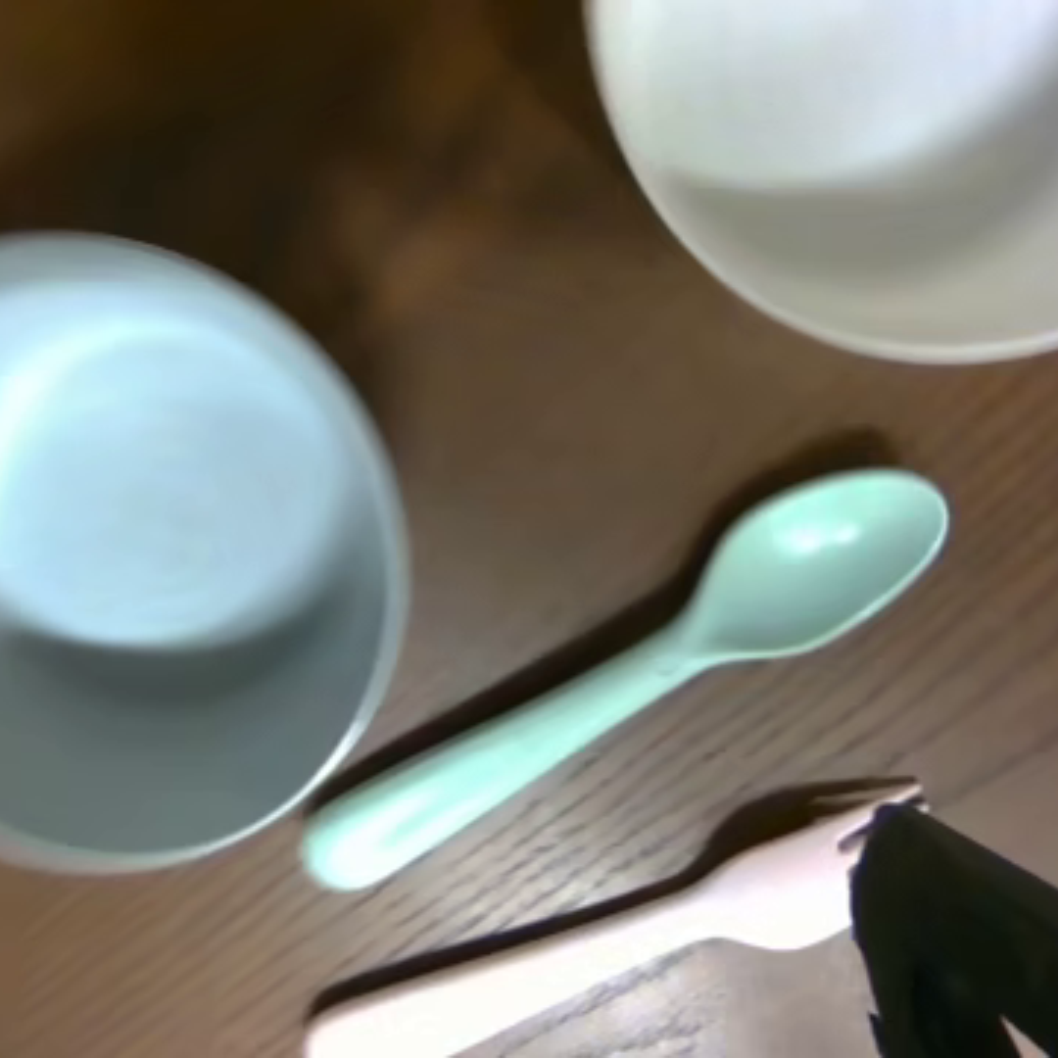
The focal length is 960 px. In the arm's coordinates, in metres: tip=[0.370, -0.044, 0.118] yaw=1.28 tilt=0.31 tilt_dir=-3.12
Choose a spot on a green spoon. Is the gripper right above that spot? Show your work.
Green spoon: at (824, 553)
Going straight down, the gripper lands at: (444, 605)
Error right in the picture: about 0.081 m
Error up in the picture: about 0.015 m
Picture right, in the arm's axes = (cos(yaw), sin(yaw)) = (cos(1.28), sin(1.28)) = (0.287, 0.958)
Picture up, in the arm's axes = (-sin(yaw), cos(yaw)) = (-0.958, 0.287)
Move = error right * picture right + error up * picture up = 0.081 * (0.287, 0.958) + 0.015 * (-0.958, 0.287) = (0.009, 0.082) m
Goal = tip + move = (0.370, -0.044) + (0.009, 0.082) = (0.379, 0.038) m
Length of the move = sqrt(0.009^2 + 0.082^2) = 0.082 m
Lined up (within 0.02 m)? 0.082 >= 0.02, so no
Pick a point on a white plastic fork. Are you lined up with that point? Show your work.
White plastic fork: at (765, 900)
Going straight down, the gripper lands at: (444, 605)
Error right in the picture: about 0.076 m
Error up in the picture: about -0.068 m
Picture right, in the arm's axes = (cos(yaw), sin(yaw)) = (cos(1.28), sin(1.28)) = (0.287, 0.958)
Picture up, in the arm's axes = (-sin(yaw), cos(yaw)) = (-0.958, 0.287)
Move = error right * picture right + error up * picture up = 0.076 * (0.287, 0.958) + (-0.068) * (-0.958, 0.287) = (0.087, 0.053) m
Goal = tip + move = (0.370, -0.044) + (0.087, 0.053) = (0.457, 0.009) m
Length of the move = sqrt(0.087^2 + 0.053^2) = 0.102 m
Lined up (within 0.02 m)? 0.102 >= 0.02, so no
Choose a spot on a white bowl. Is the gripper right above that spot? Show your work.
White bowl: at (956, 174)
Going straight down, the gripper lands at: (444, 605)
Error right in the picture: about 0.104 m
Error up in the picture: about 0.094 m
Picture right, in the arm's axes = (cos(yaw), sin(yaw)) = (cos(1.28), sin(1.28)) = (0.287, 0.958)
Picture up, in the arm's axes = (-sin(yaw), cos(yaw)) = (-0.958, 0.287)
Move = error right * picture right + error up * picture up = 0.104 * (0.287, 0.958) + 0.094 * (-0.958, 0.287) = (-0.060, 0.127) m
Goal = tip + move = (0.370, -0.044) + (-0.060, 0.127) = (0.310, 0.083) m
Length of the move = sqrt((-0.060)^2 + 0.127^2) = 0.140 m
Lined up (within 0.02 m)? 0.140 >= 0.02, so no
